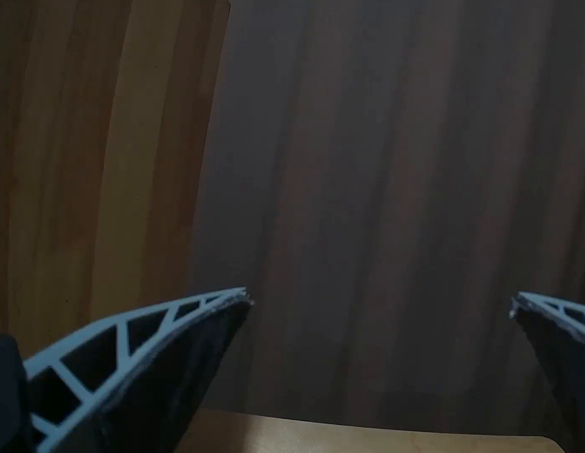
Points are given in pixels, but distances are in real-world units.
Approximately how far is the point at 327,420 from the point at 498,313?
1.650ft

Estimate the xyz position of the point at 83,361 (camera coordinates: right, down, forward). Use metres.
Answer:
(-0.039, 0.025, 0.080)

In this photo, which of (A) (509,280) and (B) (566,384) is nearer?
(B) (566,384)

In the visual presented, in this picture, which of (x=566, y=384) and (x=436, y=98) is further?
(x=436, y=98)

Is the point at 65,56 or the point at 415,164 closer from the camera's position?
the point at 65,56

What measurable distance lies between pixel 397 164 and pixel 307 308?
400 millimetres

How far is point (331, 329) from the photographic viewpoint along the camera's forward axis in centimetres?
100.1

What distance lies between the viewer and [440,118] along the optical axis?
874 millimetres

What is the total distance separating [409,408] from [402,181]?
22.57 inches

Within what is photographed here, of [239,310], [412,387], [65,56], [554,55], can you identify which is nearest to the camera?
[239,310]

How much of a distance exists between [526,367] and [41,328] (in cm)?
108.8

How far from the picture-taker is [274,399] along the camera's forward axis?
3.461 feet

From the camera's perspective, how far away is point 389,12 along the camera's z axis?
0.86m

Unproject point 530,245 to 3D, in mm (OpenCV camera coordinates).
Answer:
(564, 55, 901)

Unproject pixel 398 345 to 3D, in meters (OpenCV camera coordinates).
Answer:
(0.248, 0.293, 0.986)

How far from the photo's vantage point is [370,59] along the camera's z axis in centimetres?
88.1

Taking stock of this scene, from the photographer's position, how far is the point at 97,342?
0.08 meters

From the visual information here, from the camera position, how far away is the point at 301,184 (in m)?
0.95

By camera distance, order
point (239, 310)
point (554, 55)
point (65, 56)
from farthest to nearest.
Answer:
point (554, 55)
point (65, 56)
point (239, 310)

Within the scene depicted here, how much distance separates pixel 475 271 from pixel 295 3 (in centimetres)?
75.9

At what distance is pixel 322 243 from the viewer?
967 mm

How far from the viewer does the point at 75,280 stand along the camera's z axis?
0.22m

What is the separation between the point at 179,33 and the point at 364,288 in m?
0.79
